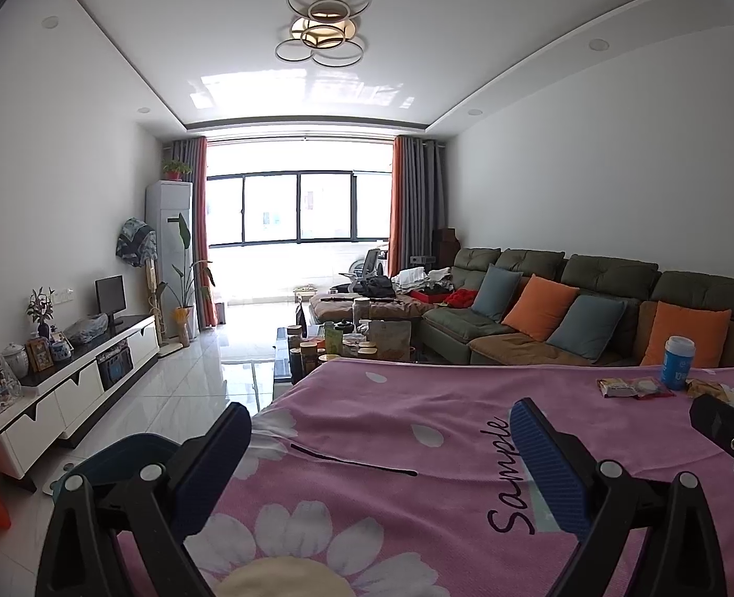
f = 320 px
The scene depth at the wrappers seen at 633,387 is 32cm.
Measured from the camera, point 236,142 is 359cm away.
Out of point 356,125 and point 124,180, closest to the camera is point 124,180.
